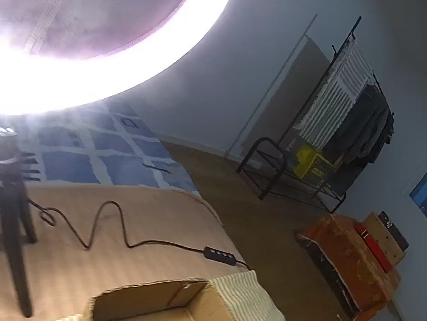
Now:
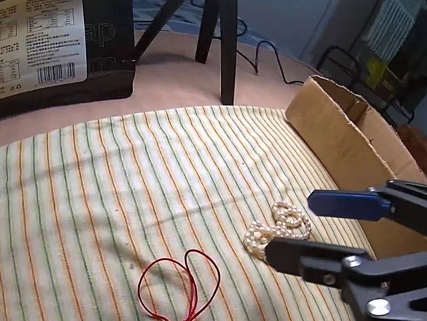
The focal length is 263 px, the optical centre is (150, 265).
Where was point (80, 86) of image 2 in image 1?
out of view
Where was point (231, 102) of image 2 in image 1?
[29, 315]
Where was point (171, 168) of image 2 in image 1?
out of view
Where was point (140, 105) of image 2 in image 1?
out of view
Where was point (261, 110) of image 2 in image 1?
out of view
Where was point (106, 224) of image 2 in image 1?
out of view
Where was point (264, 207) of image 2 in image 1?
out of view
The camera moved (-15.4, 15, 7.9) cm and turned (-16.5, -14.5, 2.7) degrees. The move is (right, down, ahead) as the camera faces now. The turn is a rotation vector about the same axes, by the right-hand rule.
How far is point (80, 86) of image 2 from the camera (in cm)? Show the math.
Match in image 1: out of view, so can't triangulate
Depth by eye ≈ 18.1 cm
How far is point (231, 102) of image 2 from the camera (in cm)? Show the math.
Match in image 1: (29, 315)
Lens distortion: too large to triangulate
Depth by eye ≈ 23.2 cm
